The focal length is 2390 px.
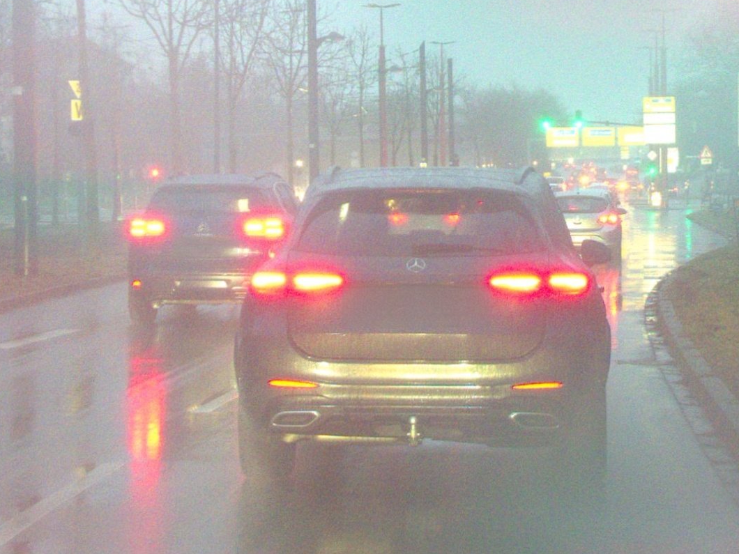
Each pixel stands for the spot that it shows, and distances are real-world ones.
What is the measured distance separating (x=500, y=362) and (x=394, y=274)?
63 cm

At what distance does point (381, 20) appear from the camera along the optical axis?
10920 mm

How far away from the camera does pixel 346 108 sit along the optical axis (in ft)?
36.1

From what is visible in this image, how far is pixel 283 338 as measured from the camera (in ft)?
36.1

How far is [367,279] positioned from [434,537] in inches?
47.8

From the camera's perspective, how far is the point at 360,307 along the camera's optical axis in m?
11.0

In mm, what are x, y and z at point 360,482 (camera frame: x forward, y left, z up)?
(11005, 41, -940)

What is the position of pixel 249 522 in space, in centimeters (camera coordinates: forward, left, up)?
(1087, 54, -110)

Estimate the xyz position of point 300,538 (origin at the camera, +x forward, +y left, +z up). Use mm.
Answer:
(10913, 311, -1182)

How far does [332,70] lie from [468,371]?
1509mm

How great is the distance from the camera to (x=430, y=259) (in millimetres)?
11028

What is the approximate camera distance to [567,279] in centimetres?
1095

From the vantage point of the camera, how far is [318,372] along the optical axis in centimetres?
1101

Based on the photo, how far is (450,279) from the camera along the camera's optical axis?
11006 mm

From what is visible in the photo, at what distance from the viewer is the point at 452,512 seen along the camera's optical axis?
1087 cm

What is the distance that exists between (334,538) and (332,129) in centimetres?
187

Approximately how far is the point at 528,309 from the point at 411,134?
97cm

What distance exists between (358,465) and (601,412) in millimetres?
1145
